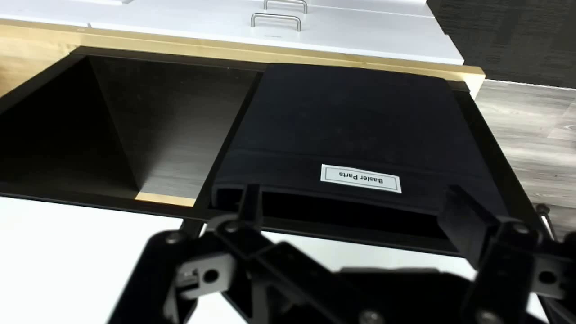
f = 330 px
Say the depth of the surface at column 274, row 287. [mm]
Close to 90 mm.

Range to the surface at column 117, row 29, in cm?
67.9 cm, roughly.

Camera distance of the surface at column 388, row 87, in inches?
21.6 in or so.

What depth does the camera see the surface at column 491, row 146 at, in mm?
466 mm, roughly.

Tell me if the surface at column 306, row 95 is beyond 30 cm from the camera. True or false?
True.

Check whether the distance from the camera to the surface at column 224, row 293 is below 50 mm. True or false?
False.

